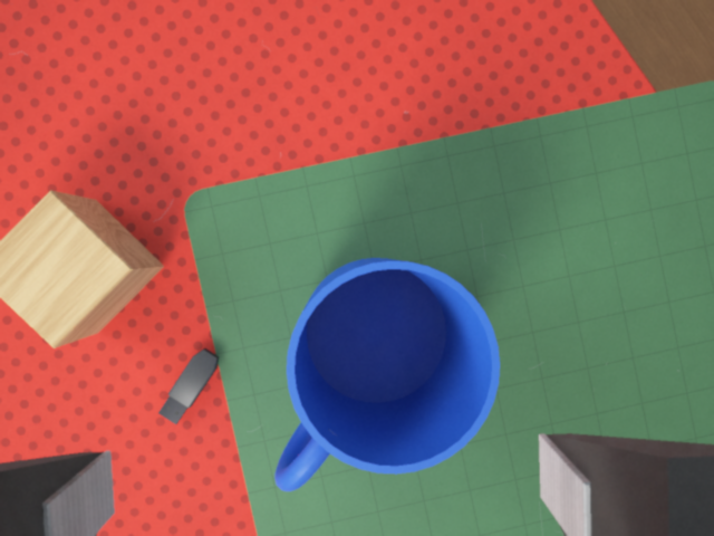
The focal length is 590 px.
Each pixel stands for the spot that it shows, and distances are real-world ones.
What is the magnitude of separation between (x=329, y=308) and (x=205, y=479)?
0.118m

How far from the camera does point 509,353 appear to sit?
0.331 metres

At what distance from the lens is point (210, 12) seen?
32.1cm

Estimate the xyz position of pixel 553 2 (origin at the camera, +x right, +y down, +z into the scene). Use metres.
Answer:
(0.110, -0.148, 0.327)

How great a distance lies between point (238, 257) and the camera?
324mm

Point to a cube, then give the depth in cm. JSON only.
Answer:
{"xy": [71, 268], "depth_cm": 27.1}

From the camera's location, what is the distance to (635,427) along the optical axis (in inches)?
13.19

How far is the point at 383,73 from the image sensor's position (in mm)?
325

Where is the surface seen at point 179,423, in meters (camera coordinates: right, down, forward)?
(-0.099, 0.087, 0.327)

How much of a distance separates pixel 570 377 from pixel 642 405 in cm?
4.5

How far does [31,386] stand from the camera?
323 millimetres

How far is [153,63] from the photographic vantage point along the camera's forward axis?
1.051 ft

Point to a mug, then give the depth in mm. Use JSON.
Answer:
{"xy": [387, 371], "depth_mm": 325}

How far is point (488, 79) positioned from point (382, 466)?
21.6 cm

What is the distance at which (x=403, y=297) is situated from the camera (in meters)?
0.324

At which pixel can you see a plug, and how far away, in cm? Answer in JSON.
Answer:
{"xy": [190, 385], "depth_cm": 31.7}

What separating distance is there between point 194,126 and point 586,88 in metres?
0.219
